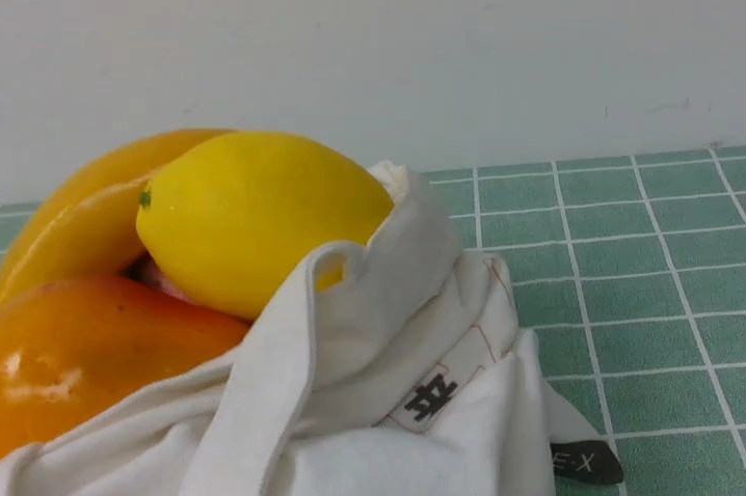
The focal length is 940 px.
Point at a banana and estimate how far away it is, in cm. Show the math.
Location: (78, 242)
Opposite edges: (57, 191), (130, 264)
Size in pixels = sqrt((130 - 57)^2 + (264 - 191)^2) = 103 px
Physical size ≈ 3.4 cm
Depth = focal length * physical size / size in pixels = 940 * 3.4 / 103 = 31.0 cm
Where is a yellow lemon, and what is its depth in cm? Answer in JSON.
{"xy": [258, 195], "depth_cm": 26.8}
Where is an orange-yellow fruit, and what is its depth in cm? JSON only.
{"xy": [91, 335], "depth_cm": 26.2}
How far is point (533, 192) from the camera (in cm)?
50.3
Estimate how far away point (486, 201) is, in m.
0.495
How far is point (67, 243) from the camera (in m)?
0.297
